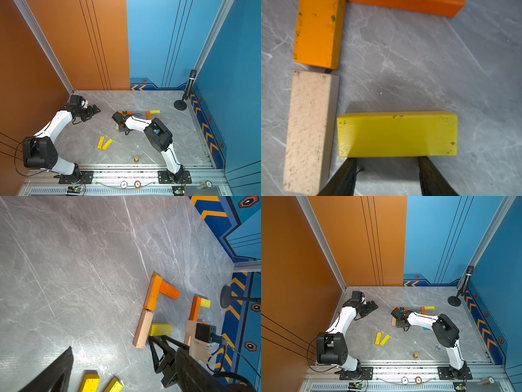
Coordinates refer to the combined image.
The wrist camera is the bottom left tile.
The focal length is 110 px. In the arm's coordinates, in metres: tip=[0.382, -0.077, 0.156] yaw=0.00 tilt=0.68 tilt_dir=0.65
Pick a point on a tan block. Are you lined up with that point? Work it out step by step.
Tan block: at (143, 328)
Where the gripper would land, going straight down: (86, 315)
Error right in the picture ≈ 0.134 m
Error up in the picture ≈ -0.048 m
Picture right, in the arm's axes = (cos(yaw), sin(yaw)) = (cos(0.00), sin(0.00)) = (1.000, 0.000)
Picture up, in the arm's axes = (-sin(yaw), cos(yaw)) = (0.000, 1.000)
Move = error right × picture right + error up × picture up = 0.134 × (1.000, 0.000) + (-0.048) × (0.000, 1.000) = (0.134, -0.048) m
Target = tip + move = (0.382, -0.077) + (0.134, -0.048) = (0.516, -0.125) m
Length of the move = √(0.134² + (-0.048)²) = 0.142 m
Lined up (within 0.02 m)? 0.142 ≥ 0.02, so no
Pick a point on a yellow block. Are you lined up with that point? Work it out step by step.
Yellow block: at (160, 329)
Where the gripper would land, going straight down: (86, 315)
Error right in the picture ≈ 0.200 m
Error up in the picture ≈ -0.067 m
Picture right, in the arm's axes = (cos(yaw), sin(yaw)) = (cos(0.00), sin(0.00)) = (1.000, 0.000)
Picture up, in the arm's axes = (-sin(yaw), cos(yaw)) = (0.000, 1.000)
Move = error right × picture right + error up × picture up = 0.200 × (1.000, 0.000) + (-0.067) × (0.000, 1.000) = (0.200, -0.067) m
Target = tip + move = (0.382, -0.077) + (0.200, -0.067) = (0.582, -0.144) m
Length of the move = √(0.200² + (-0.067)²) = 0.211 m
Lined up (within 0.02 m)? 0.211 ≥ 0.02, so no
